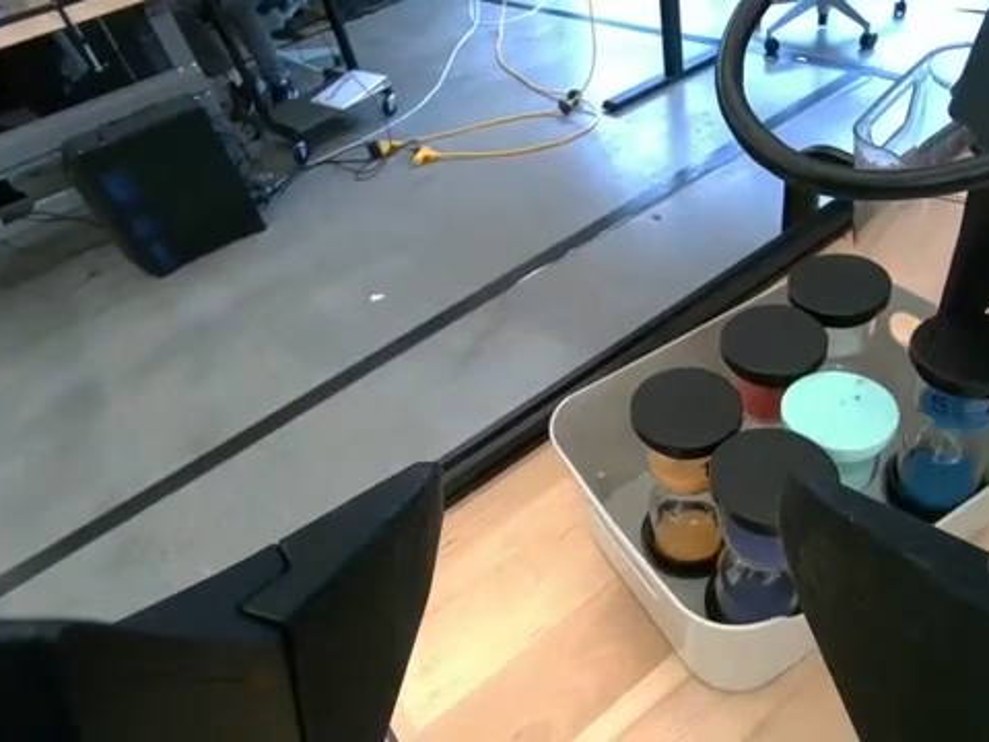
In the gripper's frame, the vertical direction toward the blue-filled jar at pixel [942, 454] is down.
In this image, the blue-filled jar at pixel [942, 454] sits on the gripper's right.
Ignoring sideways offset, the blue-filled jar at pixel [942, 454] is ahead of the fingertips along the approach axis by 182mm.
